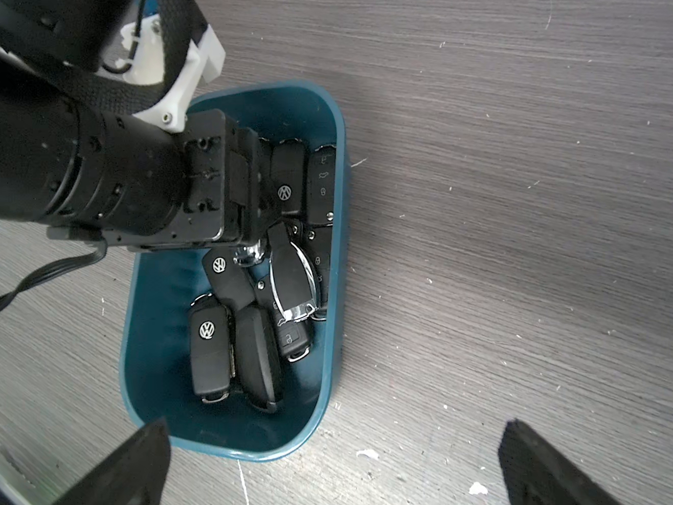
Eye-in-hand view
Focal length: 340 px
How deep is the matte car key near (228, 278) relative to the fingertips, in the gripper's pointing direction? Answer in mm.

180

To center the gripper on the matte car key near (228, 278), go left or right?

left

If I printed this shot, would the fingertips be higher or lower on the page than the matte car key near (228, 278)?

lower

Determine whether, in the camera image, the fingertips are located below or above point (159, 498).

above

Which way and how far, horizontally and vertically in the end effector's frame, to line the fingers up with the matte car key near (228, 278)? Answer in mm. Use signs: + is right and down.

(-101, 66)

